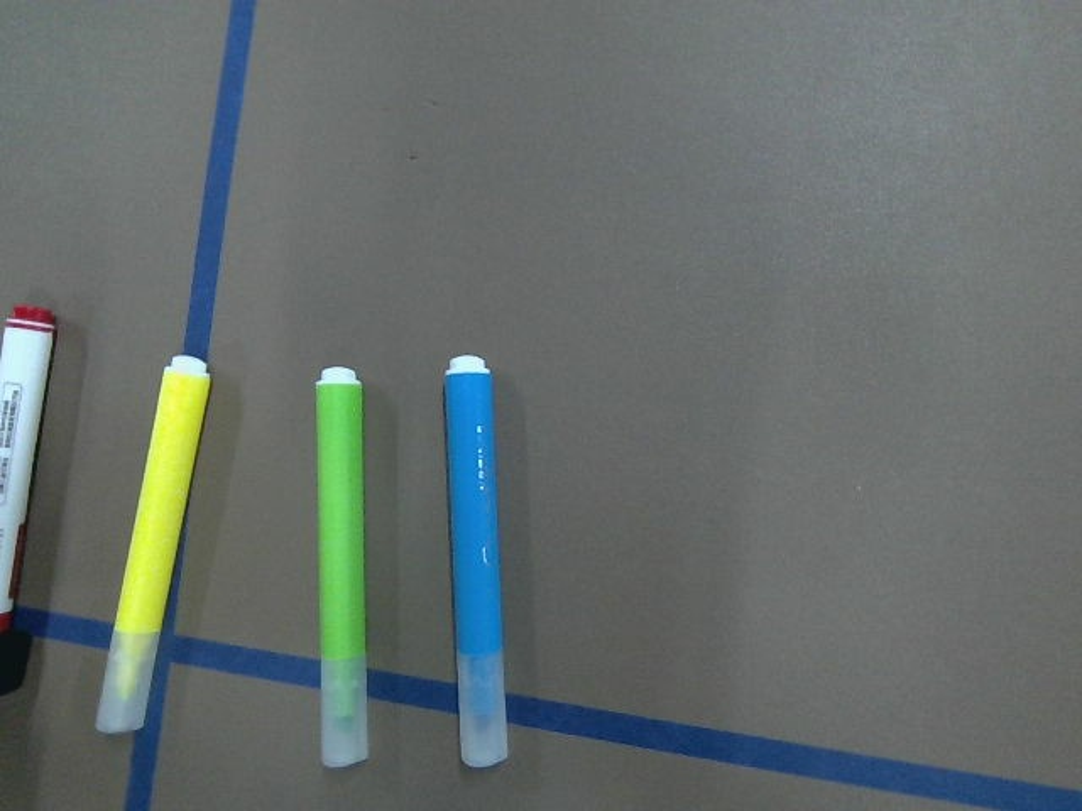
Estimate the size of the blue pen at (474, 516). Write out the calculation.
True size ≈ 13.5 cm
Endpoints: (467, 355), (485, 765)
Apparent size = √((485 − 467)² + (765 − 355)²) = 410 px
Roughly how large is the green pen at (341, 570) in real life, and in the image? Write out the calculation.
True size ≈ 13.3 cm
Endpoints: (339, 367), (344, 764)
Apparent size = √((344 − 339)² + (764 − 367)²) = 397 px
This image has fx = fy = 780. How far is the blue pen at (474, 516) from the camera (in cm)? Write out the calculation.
Depth = focal length × true size / apparent size = 780 × 13.5 / 410 = 25.7 cm
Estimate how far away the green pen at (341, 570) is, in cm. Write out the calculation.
Depth = focal length × true size / apparent size = 780 × 13.3 / 397 = 26.1 cm
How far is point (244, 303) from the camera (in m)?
0.285
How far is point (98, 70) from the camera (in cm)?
30.0
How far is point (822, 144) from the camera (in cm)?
25.7
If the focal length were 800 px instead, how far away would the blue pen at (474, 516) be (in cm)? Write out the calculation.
Depth = focal length × true size / apparent size = 800 × 13.5 / 410 = 26.3 cm
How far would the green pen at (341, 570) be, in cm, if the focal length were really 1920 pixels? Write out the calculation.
Depth = focal length × true size / apparent size = 1920 × 13.3 / 397 = 64.3 cm
